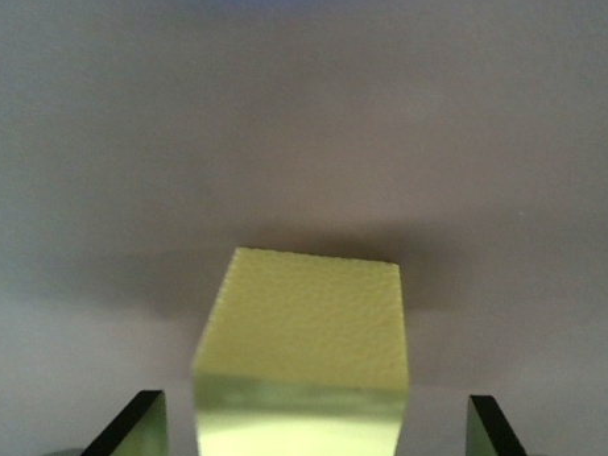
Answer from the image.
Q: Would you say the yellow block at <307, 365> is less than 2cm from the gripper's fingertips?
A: nope
